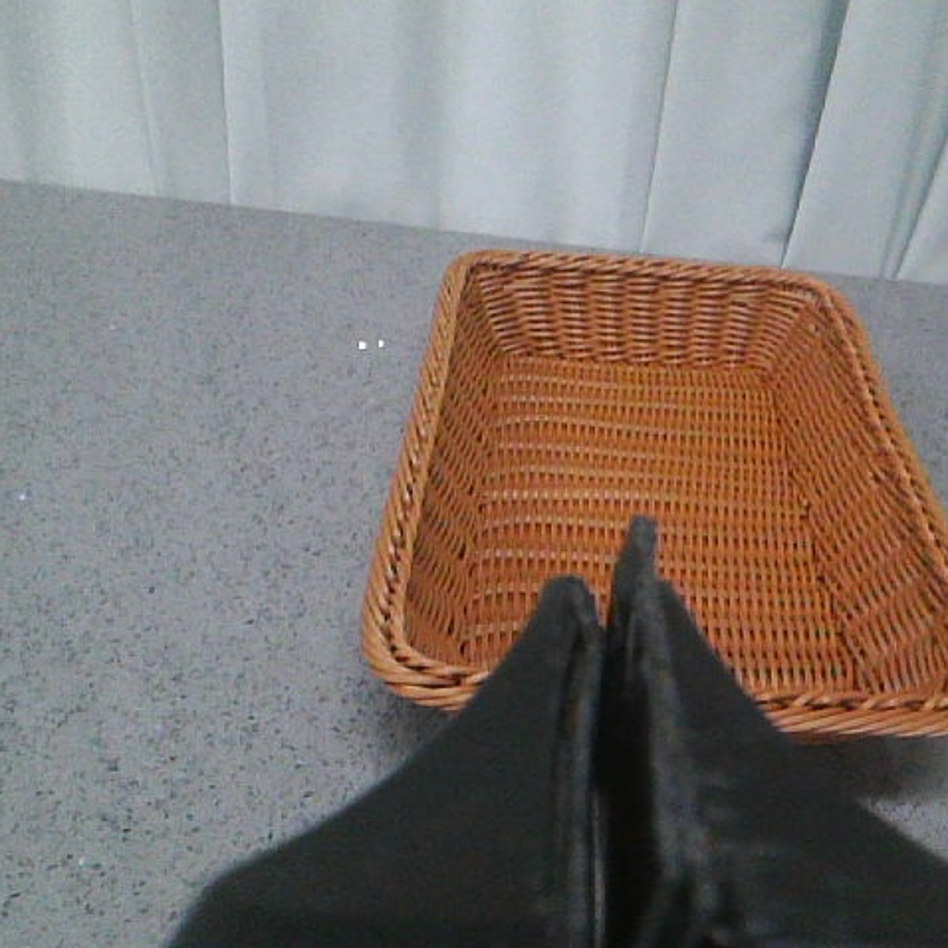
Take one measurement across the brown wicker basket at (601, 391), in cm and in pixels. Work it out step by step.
Actual size ~ 24.2 cm
Edge pixels: (398, 469), (943, 517)
Size in pixels = sqrt((943 - 398)**2 + (517 - 469)**2) = 547 px
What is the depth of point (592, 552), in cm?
46.8
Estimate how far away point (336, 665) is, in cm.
41.3
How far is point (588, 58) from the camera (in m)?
0.682
